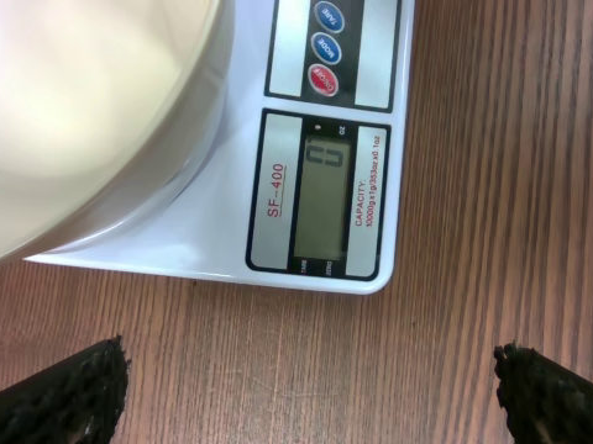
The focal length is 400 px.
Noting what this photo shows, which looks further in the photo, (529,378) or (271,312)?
(271,312)

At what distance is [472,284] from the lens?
0.178 m

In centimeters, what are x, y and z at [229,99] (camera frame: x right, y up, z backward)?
(-2.8, 5.1, -16.7)

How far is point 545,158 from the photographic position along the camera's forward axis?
17.8 centimetres

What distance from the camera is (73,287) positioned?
0.190 meters

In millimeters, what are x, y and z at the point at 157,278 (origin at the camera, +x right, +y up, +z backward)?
(-63, -26, -188)

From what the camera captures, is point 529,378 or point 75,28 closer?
point 529,378

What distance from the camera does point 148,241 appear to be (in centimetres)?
16.6

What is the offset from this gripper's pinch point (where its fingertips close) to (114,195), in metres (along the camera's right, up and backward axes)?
(-0.046, 0.040, 0.002)

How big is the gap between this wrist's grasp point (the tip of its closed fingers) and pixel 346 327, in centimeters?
8.8

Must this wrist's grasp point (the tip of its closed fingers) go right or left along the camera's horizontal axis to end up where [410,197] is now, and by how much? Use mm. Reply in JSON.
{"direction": "right", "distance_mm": 47}

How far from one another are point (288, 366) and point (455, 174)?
116 millimetres

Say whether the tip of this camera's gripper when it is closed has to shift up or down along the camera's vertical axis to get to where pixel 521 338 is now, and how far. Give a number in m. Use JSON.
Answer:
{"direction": "down", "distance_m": 0.019}

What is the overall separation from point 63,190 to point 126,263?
0.036 metres

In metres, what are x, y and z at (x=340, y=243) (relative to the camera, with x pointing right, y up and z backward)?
(0.018, -0.009, -0.166)

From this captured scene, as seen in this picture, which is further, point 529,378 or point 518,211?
point 518,211

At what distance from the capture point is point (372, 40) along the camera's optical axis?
0.565 ft

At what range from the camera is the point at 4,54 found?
17.4 cm

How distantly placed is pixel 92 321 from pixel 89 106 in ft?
0.313

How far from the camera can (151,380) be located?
185 mm

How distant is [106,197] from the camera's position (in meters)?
0.091

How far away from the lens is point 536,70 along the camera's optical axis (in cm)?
18.1

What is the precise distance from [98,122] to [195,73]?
10.0 cm

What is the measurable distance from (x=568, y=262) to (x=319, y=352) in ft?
0.399

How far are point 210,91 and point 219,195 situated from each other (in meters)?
0.063
